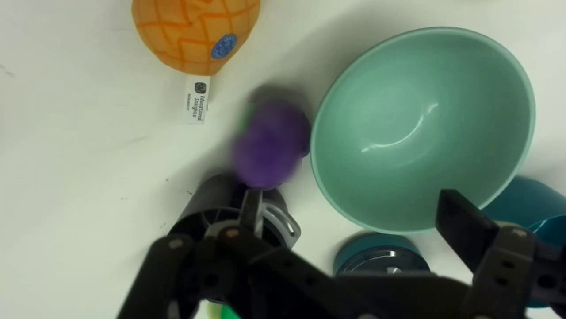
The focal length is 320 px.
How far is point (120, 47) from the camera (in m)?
0.301
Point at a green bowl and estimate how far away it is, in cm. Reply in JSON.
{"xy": [423, 127], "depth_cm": 31.9}
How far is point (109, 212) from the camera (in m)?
0.379
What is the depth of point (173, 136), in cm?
33.8
